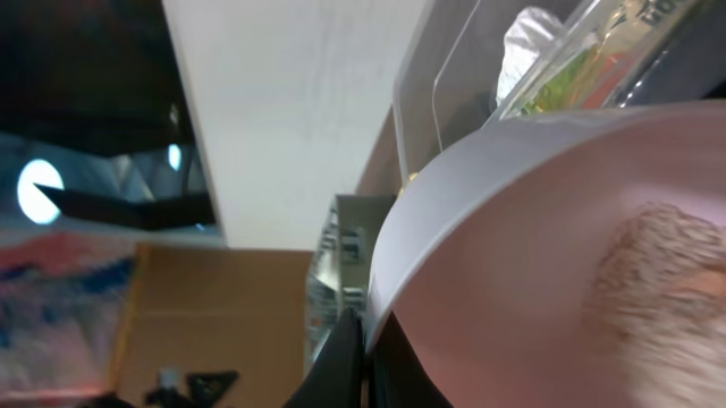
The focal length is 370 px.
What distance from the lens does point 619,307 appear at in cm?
13.6

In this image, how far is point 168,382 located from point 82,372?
29.40 inches

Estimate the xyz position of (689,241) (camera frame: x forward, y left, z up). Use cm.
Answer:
(12.0, -10.8, -1.3)

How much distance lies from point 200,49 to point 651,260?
600 mm

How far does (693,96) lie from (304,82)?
539 mm

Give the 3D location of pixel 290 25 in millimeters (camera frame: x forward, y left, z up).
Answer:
(524, 98, 253)

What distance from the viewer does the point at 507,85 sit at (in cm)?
25.2

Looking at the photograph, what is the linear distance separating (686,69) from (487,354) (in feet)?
0.50

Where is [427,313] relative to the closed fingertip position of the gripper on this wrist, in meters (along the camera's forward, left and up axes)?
(0.036, -0.024, -0.004)

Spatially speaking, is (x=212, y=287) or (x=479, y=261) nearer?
(x=479, y=261)

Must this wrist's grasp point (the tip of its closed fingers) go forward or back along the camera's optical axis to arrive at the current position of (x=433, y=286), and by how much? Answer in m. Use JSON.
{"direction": "forward", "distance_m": 0.035}

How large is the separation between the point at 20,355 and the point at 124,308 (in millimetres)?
275

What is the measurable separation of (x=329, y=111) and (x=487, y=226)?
591 mm

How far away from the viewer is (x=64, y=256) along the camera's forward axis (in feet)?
4.03

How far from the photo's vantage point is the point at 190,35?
1.744 ft

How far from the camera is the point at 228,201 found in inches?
37.58

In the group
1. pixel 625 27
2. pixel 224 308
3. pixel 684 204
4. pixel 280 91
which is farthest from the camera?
pixel 224 308

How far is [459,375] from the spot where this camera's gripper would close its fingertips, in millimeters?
62

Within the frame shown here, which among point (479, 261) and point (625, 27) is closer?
point (479, 261)

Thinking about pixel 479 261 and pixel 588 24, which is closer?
pixel 479 261

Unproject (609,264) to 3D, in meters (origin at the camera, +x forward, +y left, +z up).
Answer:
(0.135, -0.093, -0.023)

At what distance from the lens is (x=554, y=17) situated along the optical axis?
0.733ft

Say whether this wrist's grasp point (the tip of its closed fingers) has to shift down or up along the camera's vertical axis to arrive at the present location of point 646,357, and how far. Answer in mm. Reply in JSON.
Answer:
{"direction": "down", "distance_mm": 22}

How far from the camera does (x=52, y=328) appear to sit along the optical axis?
3.696ft

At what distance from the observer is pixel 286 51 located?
563mm

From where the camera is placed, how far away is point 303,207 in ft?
3.29

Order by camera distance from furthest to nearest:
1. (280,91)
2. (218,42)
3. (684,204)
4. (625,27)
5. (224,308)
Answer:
1. (224,308)
2. (280,91)
3. (218,42)
4. (625,27)
5. (684,204)
